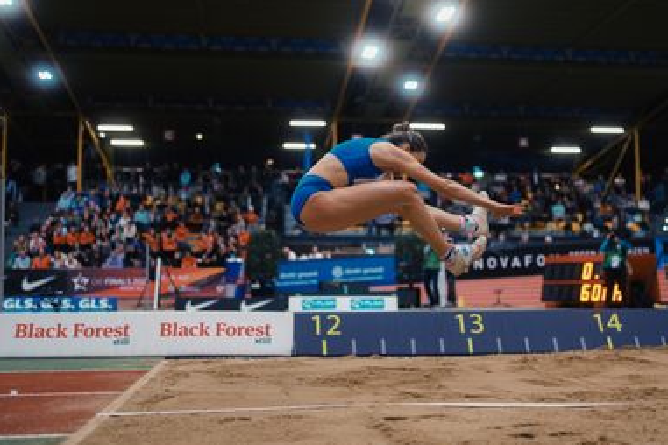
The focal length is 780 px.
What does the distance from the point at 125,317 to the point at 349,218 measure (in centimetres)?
563

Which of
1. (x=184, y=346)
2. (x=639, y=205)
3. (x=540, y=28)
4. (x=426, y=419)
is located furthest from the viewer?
(x=639, y=205)

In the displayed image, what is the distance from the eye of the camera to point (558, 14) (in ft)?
83.1

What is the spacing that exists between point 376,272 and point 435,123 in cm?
1558

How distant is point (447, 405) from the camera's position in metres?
6.27

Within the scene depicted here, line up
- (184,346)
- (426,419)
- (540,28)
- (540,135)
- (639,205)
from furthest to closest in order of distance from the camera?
(540,135)
(639,205)
(540,28)
(184,346)
(426,419)

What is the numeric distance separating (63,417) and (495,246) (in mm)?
24018

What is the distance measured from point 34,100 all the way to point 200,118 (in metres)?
7.08

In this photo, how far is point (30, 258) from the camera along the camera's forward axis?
2806 centimetres

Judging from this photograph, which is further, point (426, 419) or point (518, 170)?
point (518, 170)

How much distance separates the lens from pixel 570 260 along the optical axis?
1735 centimetres

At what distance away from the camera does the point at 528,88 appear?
106ft

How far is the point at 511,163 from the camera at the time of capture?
4313 centimetres

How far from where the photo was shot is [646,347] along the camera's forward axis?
10444 millimetres

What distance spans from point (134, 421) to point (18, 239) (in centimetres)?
2571

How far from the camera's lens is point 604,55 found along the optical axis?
28.9 m

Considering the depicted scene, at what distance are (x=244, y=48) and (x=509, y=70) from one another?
10283 mm

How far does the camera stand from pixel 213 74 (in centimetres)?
3053

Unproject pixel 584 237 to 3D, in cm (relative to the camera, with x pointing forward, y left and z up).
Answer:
(2798, -916, -55)

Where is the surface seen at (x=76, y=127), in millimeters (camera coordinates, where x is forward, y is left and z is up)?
(36965, 11865, 4453)

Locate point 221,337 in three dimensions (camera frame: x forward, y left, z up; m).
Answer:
(10.88, 1.51, -1.55)

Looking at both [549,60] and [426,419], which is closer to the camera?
[426,419]

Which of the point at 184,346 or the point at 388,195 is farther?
the point at 184,346
